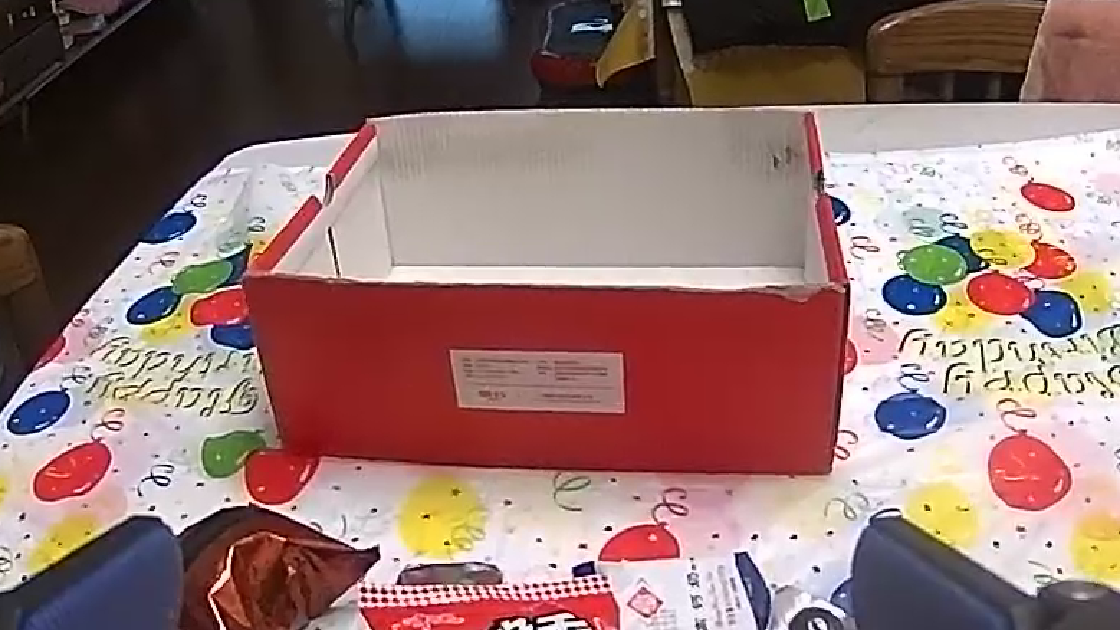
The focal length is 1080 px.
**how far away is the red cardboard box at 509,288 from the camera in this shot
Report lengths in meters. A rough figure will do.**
Estimated at 0.47 m.

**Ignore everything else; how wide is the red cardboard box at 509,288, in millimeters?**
Close to 277 mm.

